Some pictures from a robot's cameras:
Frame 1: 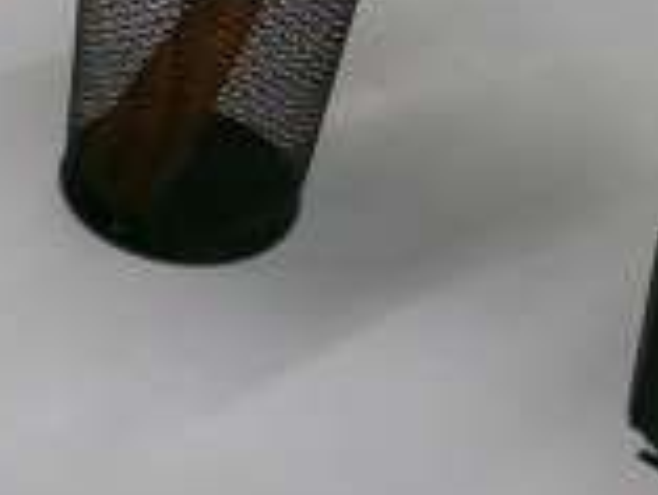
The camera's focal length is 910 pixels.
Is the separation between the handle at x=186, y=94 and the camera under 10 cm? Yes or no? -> no
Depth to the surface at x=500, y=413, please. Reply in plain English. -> The distance between the camera and the surface at x=500, y=413 comes out to 27.2 cm.
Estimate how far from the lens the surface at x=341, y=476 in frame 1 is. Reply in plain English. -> Measured from the camera, the surface at x=341, y=476 in frame 1 is 24.0 cm away.
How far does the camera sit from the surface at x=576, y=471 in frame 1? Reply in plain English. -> Judging by eye, the surface at x=576, y=471 in frame 1 is 26.2 cm from the camera.
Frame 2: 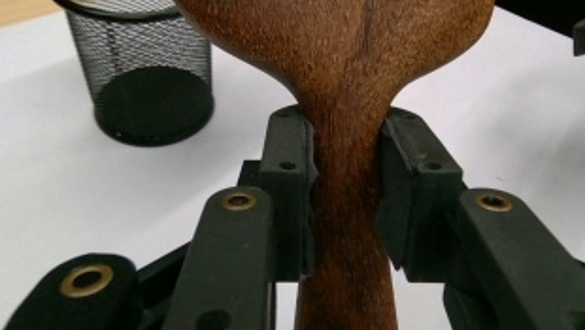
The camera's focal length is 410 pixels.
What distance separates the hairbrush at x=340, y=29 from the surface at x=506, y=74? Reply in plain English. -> The straight-line distance between the hairbrush at x=340, y=29 and the surface at x=506, y=74 is 36.5 cm.
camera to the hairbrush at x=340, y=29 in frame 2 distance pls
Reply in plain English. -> The distance between the camera and the hairbrush at x=340, y=29 in frame 2 comes out to 8.2 cm.
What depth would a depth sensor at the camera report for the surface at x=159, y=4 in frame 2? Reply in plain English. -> Seen from the camera, the surface at x=159, y=4 in frame 2 lies at a depth of 26.9 cm.
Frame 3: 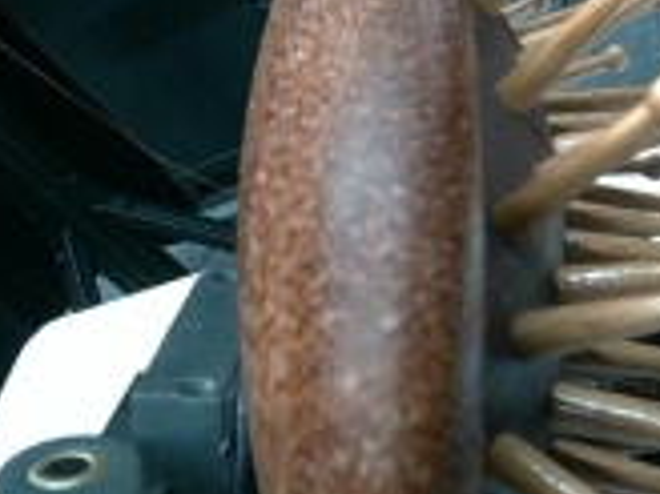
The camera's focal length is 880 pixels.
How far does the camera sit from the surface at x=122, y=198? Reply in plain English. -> From the viewpoint of this photo, the surface at x=122, y=198 is 157.5 cm away.
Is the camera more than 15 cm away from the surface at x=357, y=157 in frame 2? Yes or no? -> no
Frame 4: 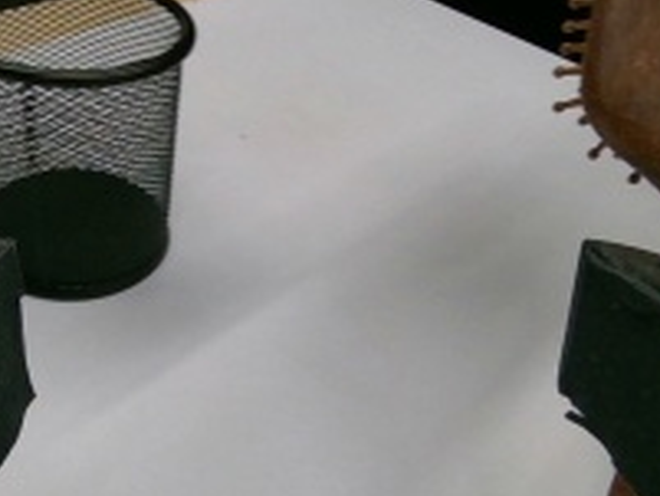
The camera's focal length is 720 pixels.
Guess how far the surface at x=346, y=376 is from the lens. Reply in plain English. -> From the viewpoint of this photo, the surface at x=346, y=376 is 27.4 cm away.
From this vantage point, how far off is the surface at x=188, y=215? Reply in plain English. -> The scene depth at the surface at x=188, y=215 is 32.9 cm.
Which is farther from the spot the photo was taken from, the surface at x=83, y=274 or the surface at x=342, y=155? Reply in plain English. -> Of the surface at x=83, y=274 and the surface at x=342, y=155, the one farther from the camera is the surface at x=342, y=155.
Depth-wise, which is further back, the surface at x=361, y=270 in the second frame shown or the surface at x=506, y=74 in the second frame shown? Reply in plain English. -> When the surface at x=361, y=270 in the second frame shown and the surface at x=506, y=74 in the second frame shown are compared by camera distance, the farther is the surface at x=506, y=74 in the second frame shown.
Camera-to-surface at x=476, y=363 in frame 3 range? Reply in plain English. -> Looking through the camera, the surface at x=476, y=363 in frame 3 is about 6.2 cm away.
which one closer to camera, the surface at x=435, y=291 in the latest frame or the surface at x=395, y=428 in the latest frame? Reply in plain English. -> Between the surface at x=435, y=291 in the latest frame and the surface at x=395, y=428 in the latest frame, the one that comes first in depth is the surface at x=395, y=428 in the latest frame.
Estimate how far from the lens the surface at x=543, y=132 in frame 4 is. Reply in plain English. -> The camera is separated from the surface at x=543, y=132 in frame 4 by 46.3 cm.
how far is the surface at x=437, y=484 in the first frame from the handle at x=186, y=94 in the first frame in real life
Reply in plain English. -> The direct distance between the handle at x=186, y=94 in the first frame and the surface at x=437, y=484 in the first frame works out to 12.6 cm.
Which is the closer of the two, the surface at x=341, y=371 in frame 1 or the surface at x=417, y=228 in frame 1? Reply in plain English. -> Of the two, the surface at x=341, y=371 in frame 1 and the surface at x=417, y=228 in frame 1, the one nearest the camera is the surface at x=341, y=371 in frame 1.
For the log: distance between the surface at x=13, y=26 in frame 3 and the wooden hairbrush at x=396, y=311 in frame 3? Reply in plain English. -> The surface at x=13, y=26 in frame 3 and the wooden hairbrush at x=396, y=311 in frame 3 are 149.8 cm apart.
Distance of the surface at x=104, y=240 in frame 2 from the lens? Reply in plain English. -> Along the camera's viewing axis, the surface at x=104, y=240 in frame 2 is 23.3 cm out.
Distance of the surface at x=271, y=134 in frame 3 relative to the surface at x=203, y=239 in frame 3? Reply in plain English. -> The distance of the surface at x=203, y=239 in frame 3 from the surface at x=271, y=134 in frame 3 is about 150.3 cm.
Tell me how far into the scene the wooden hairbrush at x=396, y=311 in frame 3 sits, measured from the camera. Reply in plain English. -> Relative to the camera, the wooden hairbrush at x=396, y=311 in frame 3 sits at a depth of 6.0 cm.
